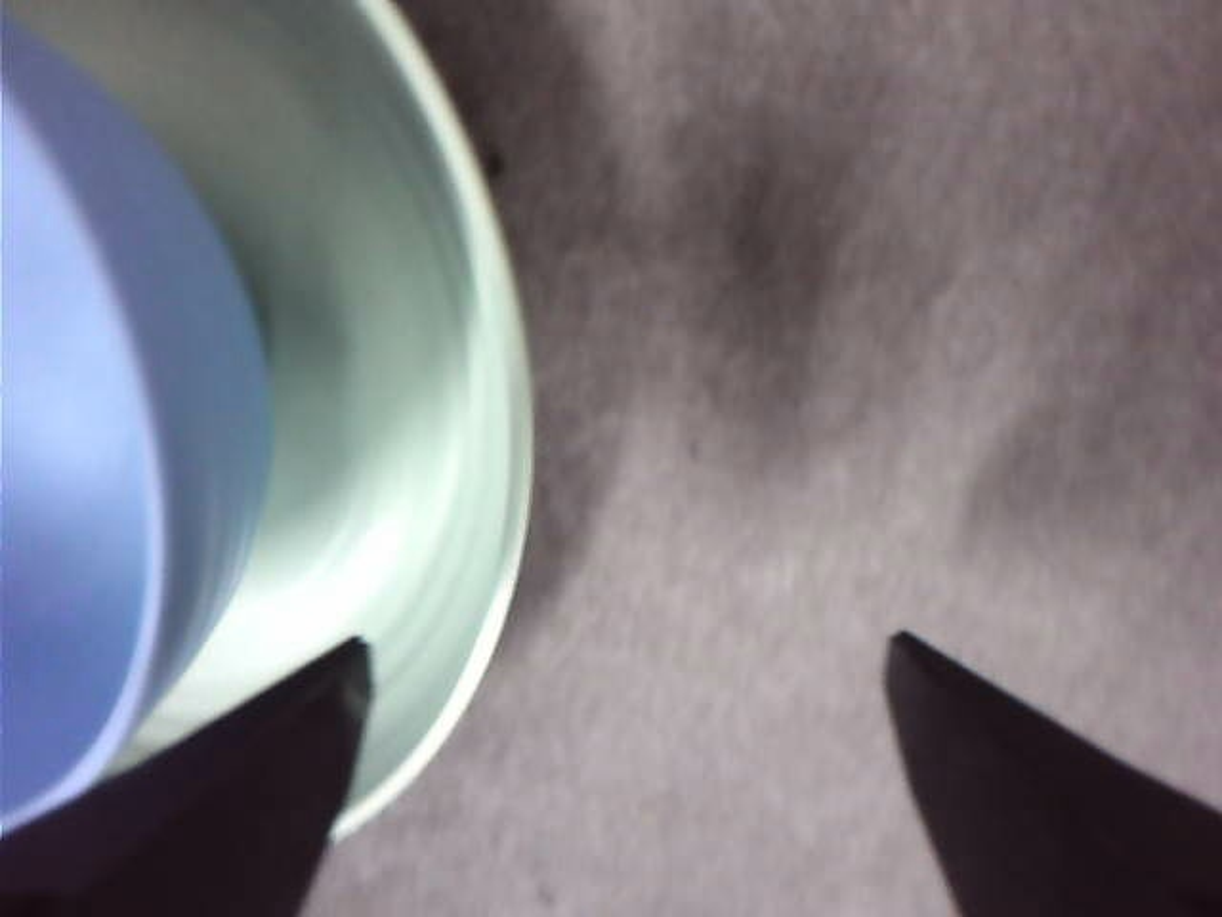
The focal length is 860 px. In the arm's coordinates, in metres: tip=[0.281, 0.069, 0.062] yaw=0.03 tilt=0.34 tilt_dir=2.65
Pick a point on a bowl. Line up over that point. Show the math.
Bowl: at (79, 478)
Going straight down, the gripper lands at: (692, 575)
Gap right in the picture ≈ -0.123 m
Gap up in the picture ≈ 0.013 m
Picture right, in the arm's axes = (cos(yaw), sin(yaw)) = (cos(0.03), sin(0.03)) = (1.000, 0.030)
Picture up, in the arm's axes = (-sin(yaw), cos(yaw)) = (-0.030, 1.000)
Move = gap right × picture right + gap up × picture up = -0.123 × (1.000, 0.030) + 0.013 × (-0.030, 1.000) = (-0.123, 0.009) m
New position = tip + move = (0.281, 0.069) + (-0.123, 0.009) = (0.158, 0.078) m
Distance to move = √((-0.123)² + 0.009²) = 0.123 m
Lined up before moving (within 0.02 m)? 0.123 ≥ 0.02, so no
